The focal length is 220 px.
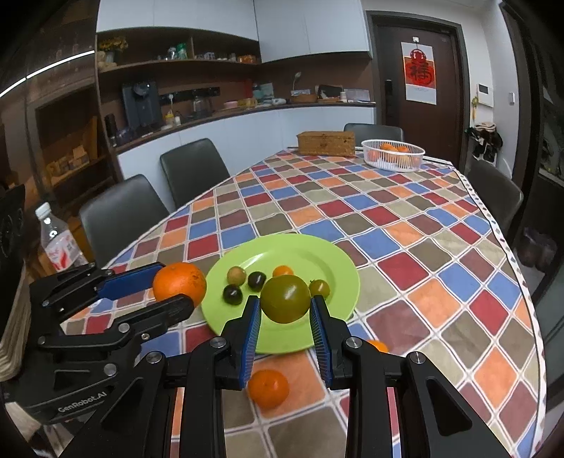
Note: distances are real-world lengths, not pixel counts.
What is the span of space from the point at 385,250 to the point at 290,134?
190.6 cm

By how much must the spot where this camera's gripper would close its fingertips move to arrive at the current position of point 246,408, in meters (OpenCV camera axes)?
(-0.040, 0.132, 0.043)

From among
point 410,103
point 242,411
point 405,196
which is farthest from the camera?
point 410,103

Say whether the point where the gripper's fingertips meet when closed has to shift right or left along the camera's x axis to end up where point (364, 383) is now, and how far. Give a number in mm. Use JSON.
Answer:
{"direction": "right", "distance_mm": 24}

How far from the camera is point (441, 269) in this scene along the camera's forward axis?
0.950ft

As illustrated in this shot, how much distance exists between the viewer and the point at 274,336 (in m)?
0.230

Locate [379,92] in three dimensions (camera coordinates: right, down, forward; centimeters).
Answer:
(88.6, -141.8, 155.6)

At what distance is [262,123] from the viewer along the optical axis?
1631mm

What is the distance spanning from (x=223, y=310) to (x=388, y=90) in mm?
2383

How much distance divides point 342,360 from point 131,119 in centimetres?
156.6

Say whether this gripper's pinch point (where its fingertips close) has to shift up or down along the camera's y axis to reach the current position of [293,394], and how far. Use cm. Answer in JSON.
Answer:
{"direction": "down", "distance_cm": 11.8}

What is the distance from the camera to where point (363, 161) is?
0.788m

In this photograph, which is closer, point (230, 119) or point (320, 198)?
point (320, 198)

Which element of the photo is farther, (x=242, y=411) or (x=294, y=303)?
(x=242, y=411)

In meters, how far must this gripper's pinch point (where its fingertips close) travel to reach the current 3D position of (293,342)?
0.114

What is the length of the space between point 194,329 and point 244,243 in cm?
17.0

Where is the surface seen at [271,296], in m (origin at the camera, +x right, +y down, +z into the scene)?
(-0.007, 0.029, 0.113)

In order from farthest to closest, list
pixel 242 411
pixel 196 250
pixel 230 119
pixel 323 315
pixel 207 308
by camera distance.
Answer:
pixel 230 119 > pixel 196 250 > pixel 207 308 > pixel 242 411 > pixel 323 315

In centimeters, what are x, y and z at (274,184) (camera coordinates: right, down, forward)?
(-3.5, -17.8, 65.5)

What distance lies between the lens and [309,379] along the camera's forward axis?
195 millimetres

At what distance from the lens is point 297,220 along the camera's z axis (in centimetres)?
45.9

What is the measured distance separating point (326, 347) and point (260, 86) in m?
2.601

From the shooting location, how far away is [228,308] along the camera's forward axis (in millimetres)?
273

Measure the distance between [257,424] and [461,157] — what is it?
2418 millimetres

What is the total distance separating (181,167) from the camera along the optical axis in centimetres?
99.9

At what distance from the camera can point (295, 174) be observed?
2.322ft

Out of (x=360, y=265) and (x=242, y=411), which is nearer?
(x=242, y=411)
